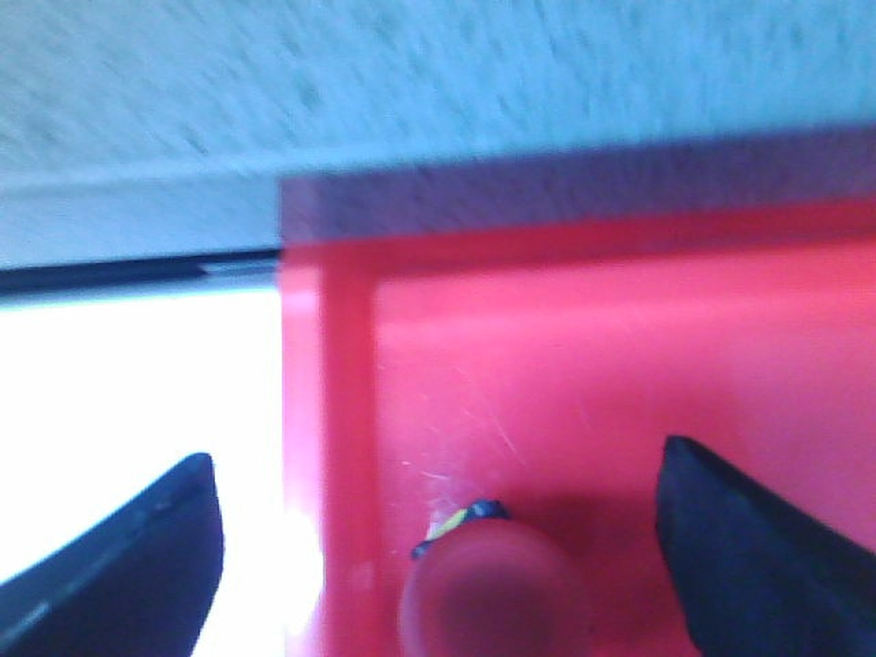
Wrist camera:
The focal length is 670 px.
the red tray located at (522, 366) depth estimate: 217mm.
lateral correction for the red tray: 25mm right.
